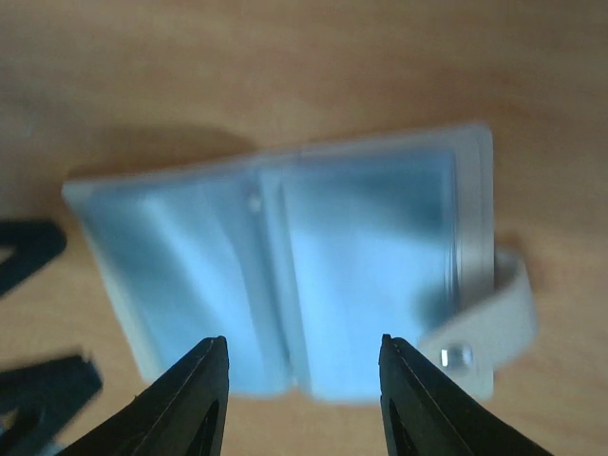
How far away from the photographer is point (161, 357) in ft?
0.556

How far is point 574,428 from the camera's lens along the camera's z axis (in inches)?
5.69

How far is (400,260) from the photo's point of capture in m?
0.126

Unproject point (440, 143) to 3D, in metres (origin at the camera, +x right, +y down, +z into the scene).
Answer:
(0.042, -0.025, 0.113)

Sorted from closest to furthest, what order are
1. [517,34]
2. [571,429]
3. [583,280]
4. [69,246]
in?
[517,34]
[583,280]
[571,429]
[69,246]

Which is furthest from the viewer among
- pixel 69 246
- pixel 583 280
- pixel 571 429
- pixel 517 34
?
pixel 69 246

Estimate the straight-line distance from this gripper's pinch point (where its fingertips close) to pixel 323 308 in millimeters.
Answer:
43

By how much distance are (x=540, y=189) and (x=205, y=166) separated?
0.366 ft

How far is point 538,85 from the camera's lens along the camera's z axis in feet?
0.342

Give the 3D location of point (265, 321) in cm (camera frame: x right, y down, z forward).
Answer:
(-1.4, 3.7, 14.4)

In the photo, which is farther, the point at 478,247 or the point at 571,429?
the point at 571,429

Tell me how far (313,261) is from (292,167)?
34 mm

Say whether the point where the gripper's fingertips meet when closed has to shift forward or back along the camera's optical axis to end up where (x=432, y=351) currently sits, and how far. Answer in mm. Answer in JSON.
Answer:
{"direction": "forward", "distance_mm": 27}

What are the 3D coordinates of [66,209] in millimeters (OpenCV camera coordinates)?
(-101, -7, 159)

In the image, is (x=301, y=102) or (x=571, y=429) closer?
(x=301, y=102)

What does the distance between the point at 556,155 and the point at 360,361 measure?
9.6 cm

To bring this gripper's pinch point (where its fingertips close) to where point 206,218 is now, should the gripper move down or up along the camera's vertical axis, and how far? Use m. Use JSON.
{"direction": "up", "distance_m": 0.036}

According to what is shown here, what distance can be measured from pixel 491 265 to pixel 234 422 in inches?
5.70

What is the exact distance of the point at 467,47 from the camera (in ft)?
0.344

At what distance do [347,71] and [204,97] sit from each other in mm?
49

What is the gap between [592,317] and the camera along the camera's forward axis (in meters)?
0.126

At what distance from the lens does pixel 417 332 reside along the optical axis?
0.443ft

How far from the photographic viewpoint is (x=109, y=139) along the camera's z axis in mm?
141

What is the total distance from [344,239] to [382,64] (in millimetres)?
56

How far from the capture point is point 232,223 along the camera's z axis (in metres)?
0.132

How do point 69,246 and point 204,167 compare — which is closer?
point 204,167

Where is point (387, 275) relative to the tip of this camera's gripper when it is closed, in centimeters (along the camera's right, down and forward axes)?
(2.9, -1.6, 3.3)
